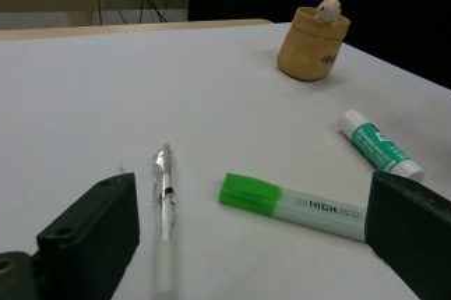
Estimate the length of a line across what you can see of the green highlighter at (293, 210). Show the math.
Actual span ≈ 2.1 cm
Edges: (291, 221), (298, 192)
Span in the image = √((298 − 291)² + (221 − 192)²) = 30 px
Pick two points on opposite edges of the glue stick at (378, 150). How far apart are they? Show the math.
Actual span ≈ 2.4 cm
Edges: (370, 160), (389, 139)
Span in the image = √((389 − 370)² + (160 − 139)²) = 28 px
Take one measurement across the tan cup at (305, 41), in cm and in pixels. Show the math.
Actual span ≈ 7.0 cm
Edges: (288, 34), (337, 54)
Span in the image = √((337 − 288)² + (54 − 34)²) = 53 px
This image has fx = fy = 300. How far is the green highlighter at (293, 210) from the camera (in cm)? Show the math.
Depth = focal length × actual span / span in the image = 300 × 2.1 / 30 = 21.0 cm
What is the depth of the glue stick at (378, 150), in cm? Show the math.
Depth = focal length × actual span / span in the image = 300 × 2.4 / 28 = 25.7 cm
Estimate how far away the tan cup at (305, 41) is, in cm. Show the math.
Depth = focal length × actual span / span in the image = 300 × 7.0 / 53 = 39.6 cm
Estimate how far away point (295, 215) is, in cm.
20.7
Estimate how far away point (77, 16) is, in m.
1.563
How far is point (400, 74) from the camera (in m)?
0.513
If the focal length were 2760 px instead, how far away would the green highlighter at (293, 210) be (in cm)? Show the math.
Depth = focal length × actual span / span in the image = 2760 × 2.1 / 30 = 193.2 cm
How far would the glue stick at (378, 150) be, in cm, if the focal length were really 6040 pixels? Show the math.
Depth = focal length × actual span / span in the image = 6040 × 2.4 / 28 = 517.7 cm
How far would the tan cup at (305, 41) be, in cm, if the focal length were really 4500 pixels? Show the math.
Depth = focal length × actual span / span in the image = 4500 × 7.0 / 53 = 594.3 cm
